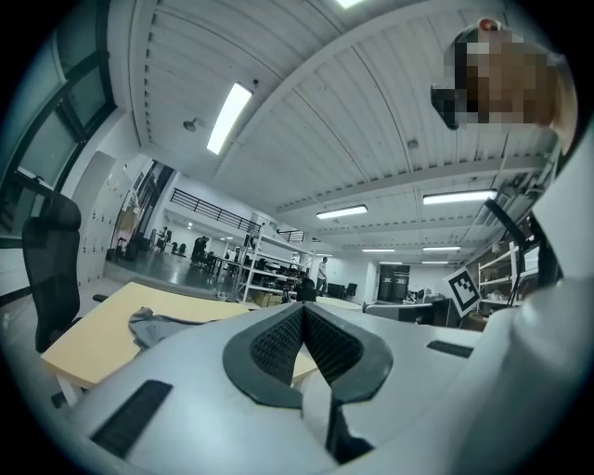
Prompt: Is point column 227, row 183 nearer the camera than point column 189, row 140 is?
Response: no

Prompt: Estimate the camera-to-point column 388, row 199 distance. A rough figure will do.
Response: 2.5 m

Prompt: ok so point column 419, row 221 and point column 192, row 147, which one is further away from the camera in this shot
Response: point column 419, row 221

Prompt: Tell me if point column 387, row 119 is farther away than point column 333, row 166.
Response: no

